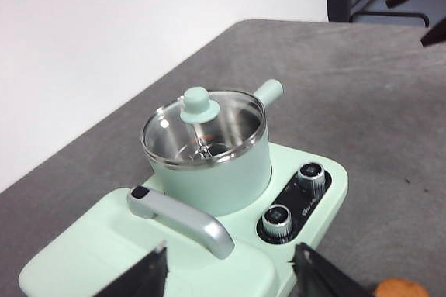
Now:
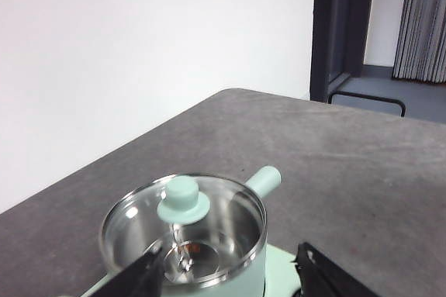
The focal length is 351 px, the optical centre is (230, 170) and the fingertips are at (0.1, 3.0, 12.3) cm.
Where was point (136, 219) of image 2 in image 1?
[169, 129]
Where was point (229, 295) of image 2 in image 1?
[239, 170]
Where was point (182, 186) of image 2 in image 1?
[196, 93]
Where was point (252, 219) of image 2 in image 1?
[255, 119]
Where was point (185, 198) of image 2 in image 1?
[199, 102]
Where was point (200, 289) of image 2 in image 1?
[216, 163]
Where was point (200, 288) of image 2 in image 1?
[216, 163]
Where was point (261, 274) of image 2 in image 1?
[265, 161]
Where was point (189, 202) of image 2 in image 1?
[202, 105]
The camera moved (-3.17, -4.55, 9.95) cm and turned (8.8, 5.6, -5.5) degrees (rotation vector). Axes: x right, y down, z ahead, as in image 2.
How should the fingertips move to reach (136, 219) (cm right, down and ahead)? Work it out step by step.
Same point in image 1: (169, 129)
Lens distortion: small
Without the rotation = (169, 129) rotated by (-8.8, -5.6, 5.5) degrees = (135, 175)
Parallax in y = 175 − 219 = -44 px
Pixels from centre = 175 − 170 = 5 px
Depth = (focal length × move down − pixels from centre × move ahead) ÷ parallax = (351 × (-4.55) − 5 × 9.95) ÷ (-44) = (-1597.05 − 49.75) ÷ (-44) = -1646.8 ÷ (-44) = 37.4 cm
Right of the camera = (x − centre x) × depth ÷ focal length = (136 − 230) × 37.4 ÷ 351 = -10.0 cm
Down from the camera = (y − centre y) × depth ÷ focal length = (219 − 170) × 37.4 ÷ 351 = 5.2 cm
From the fingertips = (right, down, depth) − fingertips = (-10.0, 5.2, 37.4) − (0.1, 3.0, 12.3) = (-10.1, 2.2, 25.1) cm
Between the fingers? no
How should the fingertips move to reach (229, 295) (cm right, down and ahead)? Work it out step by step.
Same point in image 1: (239, 170)
Lens distortion: small
Without the rotation = (239, 170) rotated by (-8.8, -5.6, 5.5) degrees = (202, 224)
Parallax in y = 224 − 295 = -71 px
Pixels from centre = 224 − 170 = 54 px
Depth = (focal length × move down − pixels from centre × move ahead) ÷ parallax = (351 × (-4.55) − 54 × 9.95) ÷ (-71) = (-1597.05 − 537.3) ÷ (-71) = -2134.35 ÷ (-71) = 30.1 cm
Right of the camera = (x − centre x) × depth ÷ focal length = (229 − 230) × 30.1 ÷ 351 = -0.1 cm
Down from the camera = (y − centre y) × depth ÷ focal length = (295 − 170) × 30.1 ÷ 351 = 10.7 cm
From the fingertips = (right, down, depth) − fingertips = (-0.1, 10.7, 30.1) − (0.1, 3.0, 12.3) = (-0.2, 7.7, 17.8) cm
Between the fingers? no
